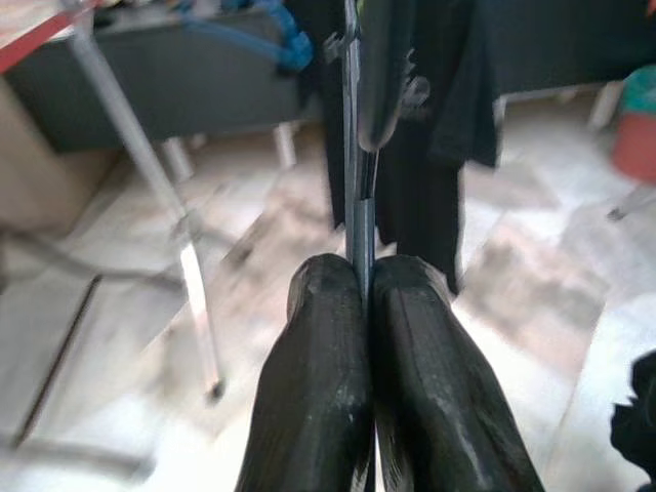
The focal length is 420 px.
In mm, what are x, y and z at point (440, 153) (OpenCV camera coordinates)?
(135, -114, 520)

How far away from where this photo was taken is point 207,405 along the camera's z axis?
33.13 inches

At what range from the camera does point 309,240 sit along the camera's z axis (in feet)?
3.816

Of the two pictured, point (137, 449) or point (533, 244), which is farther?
point (533, 244)

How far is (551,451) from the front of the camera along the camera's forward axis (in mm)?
725

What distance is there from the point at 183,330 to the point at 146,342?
89 mm

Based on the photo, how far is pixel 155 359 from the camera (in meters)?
0.930

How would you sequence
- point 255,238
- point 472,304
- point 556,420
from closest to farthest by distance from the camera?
point 556,420 < point 472,304 < point 255,238

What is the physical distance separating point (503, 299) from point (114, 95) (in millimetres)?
882

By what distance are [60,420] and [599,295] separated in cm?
120.1

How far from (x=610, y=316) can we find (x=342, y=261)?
3.377 feet

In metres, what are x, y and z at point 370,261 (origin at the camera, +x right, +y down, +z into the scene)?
(0.008, 0.004, 0.085)

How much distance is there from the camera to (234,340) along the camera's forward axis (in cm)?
94.7

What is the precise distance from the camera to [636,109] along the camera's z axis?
1.097 m

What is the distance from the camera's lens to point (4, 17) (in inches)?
21.43

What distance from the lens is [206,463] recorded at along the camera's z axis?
764 mm

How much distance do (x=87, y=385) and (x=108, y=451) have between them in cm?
17.1

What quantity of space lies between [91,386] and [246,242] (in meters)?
0.511

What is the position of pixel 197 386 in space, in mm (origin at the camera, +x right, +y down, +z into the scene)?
(-288, 303, 872)

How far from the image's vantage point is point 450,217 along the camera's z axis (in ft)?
2.263

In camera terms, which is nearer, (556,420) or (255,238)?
(556,420)

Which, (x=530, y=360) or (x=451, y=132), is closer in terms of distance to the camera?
(x=451, y=132)

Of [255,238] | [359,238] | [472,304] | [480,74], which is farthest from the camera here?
[255,238]
